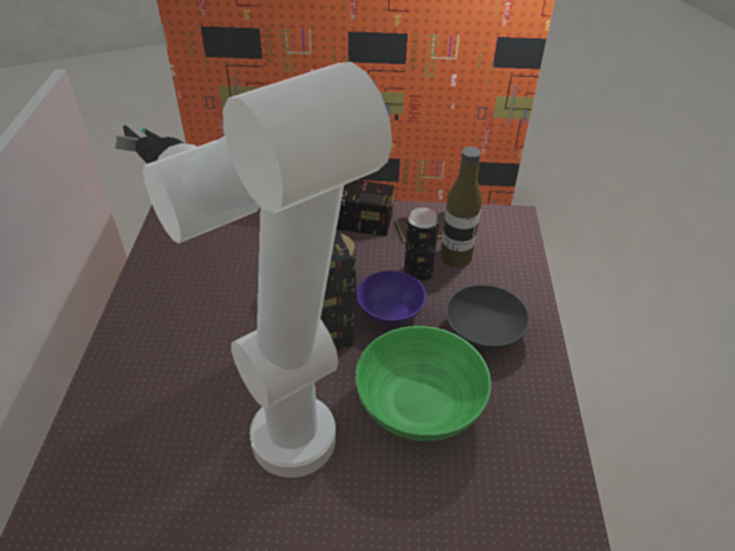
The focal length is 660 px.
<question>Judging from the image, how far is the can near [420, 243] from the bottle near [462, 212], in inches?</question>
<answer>about 3.5 in</answer>
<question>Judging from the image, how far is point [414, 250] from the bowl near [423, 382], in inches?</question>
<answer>about 9.3 in</answer>
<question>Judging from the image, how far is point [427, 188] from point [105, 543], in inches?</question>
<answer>about 42.7 in</answer>
